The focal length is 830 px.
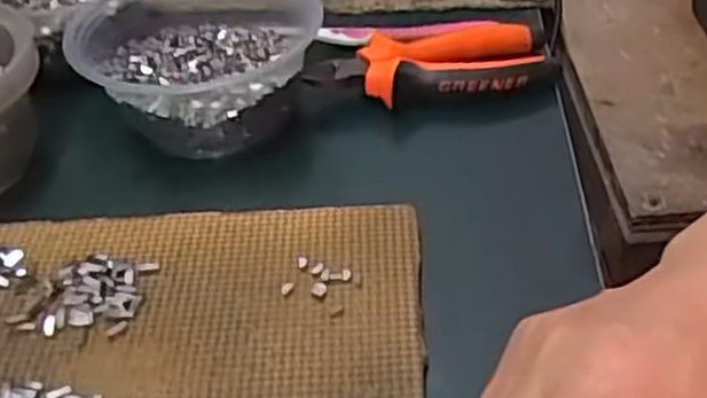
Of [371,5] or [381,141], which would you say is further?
[371,5]

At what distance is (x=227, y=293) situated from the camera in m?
0.388

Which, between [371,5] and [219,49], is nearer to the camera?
[219,49]

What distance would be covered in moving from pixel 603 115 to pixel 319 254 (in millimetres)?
217

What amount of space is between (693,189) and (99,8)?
36.2 centimetres

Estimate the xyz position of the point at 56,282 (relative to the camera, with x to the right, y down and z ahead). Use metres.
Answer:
(-0.133, 0.037, 0.397)

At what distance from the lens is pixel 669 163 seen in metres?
0.466

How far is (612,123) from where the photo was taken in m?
0.497

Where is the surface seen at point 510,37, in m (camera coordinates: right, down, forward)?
(0.100, -0.103, 0.513)

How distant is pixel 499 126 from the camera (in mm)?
509

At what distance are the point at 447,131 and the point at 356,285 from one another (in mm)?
159

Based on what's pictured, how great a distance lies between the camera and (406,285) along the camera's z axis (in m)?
0.382

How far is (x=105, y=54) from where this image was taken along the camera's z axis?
0.496 meters

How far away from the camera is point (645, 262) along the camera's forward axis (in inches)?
17.68

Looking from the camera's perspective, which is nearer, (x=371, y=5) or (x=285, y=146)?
(x=285, y=146)

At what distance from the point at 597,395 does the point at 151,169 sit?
341 mm

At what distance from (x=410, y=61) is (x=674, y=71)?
185mm

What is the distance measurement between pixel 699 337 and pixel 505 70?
0.266 m

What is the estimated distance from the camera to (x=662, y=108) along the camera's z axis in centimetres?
50.8

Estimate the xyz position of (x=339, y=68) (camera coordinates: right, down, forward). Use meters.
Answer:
(-0.007, -0.078, 0.497)

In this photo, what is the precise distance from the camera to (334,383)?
13.63 inches
